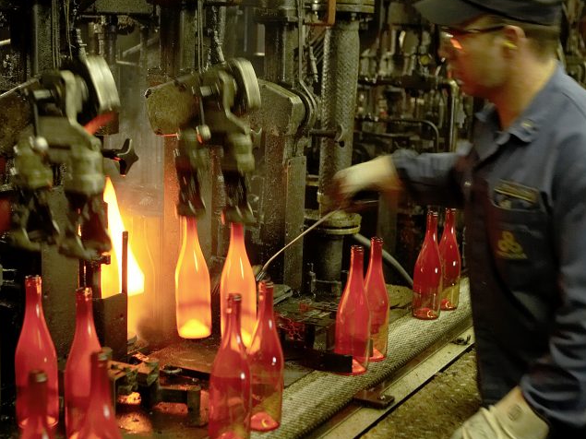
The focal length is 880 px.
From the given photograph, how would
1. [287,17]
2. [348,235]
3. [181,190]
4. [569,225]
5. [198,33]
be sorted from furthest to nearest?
[348,235] > [287,17] > [198,33] > [181,190] > [569,225]

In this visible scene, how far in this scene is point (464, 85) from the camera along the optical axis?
2.09 meters

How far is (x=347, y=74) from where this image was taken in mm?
3843

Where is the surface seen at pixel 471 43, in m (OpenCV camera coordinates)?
(0.40, -0.40, 1.99)

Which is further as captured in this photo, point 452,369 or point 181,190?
point 452,369

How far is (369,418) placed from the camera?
105 inches

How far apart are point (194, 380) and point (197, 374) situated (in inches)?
1.6

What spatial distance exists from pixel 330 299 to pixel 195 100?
1613 millimetres

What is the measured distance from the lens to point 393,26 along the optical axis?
6161 mm

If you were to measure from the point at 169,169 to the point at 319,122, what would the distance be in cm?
106

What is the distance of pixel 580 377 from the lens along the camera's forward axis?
1.75 meters

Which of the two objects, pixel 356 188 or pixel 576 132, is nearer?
pixel 576 132

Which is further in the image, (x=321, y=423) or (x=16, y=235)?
(x=321, y=423)

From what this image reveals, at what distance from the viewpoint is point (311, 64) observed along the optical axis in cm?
427

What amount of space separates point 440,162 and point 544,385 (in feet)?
2.72

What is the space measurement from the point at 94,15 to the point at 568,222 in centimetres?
238

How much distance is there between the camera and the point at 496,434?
1.81 metres

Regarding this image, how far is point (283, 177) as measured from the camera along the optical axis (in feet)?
11.7

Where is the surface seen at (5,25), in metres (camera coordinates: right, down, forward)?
(-1.25, -0.85, 3.80)

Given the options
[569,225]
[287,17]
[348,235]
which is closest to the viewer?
[569,225]

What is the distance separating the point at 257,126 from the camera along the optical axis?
3.23 metres

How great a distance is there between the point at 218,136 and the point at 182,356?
101cm

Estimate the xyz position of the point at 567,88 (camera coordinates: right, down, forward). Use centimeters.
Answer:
(61, -29, 199)
